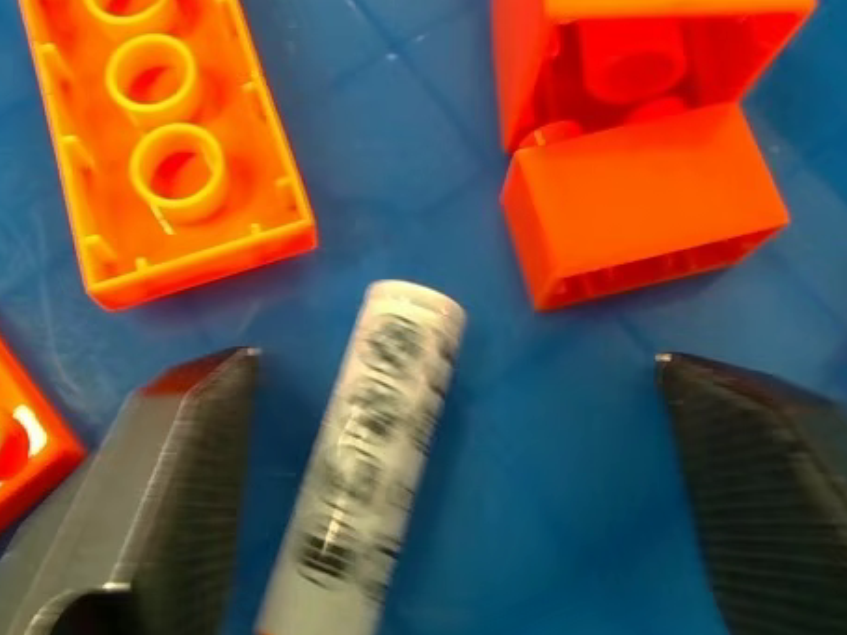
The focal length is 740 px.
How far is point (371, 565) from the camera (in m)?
0.089
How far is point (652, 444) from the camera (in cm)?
10.2
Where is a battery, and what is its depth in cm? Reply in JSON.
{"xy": [341, 546], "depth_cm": 8.9}
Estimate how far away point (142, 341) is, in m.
0.107
